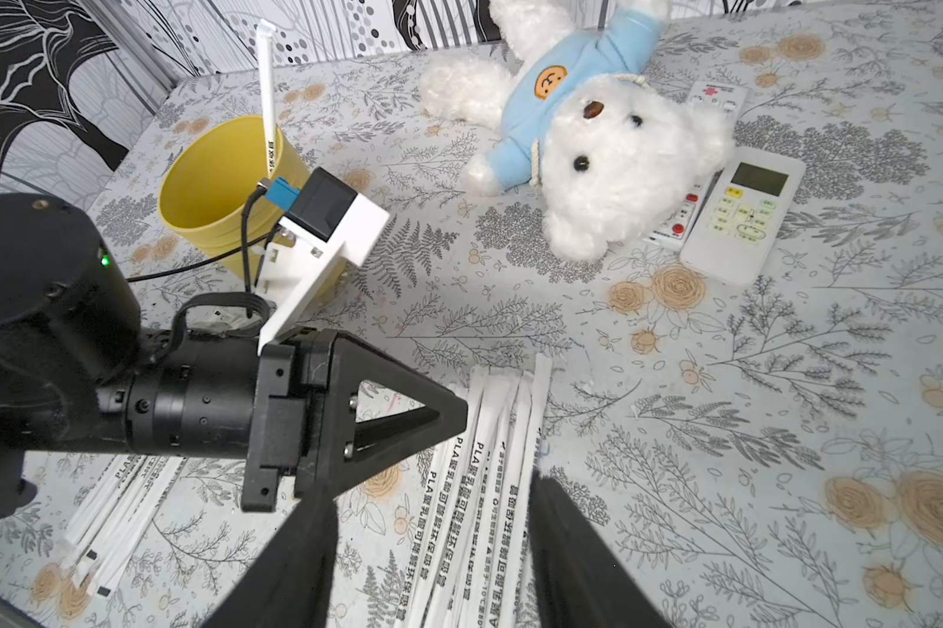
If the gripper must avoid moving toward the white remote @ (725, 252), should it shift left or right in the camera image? left
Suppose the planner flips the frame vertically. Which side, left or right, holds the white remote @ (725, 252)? right
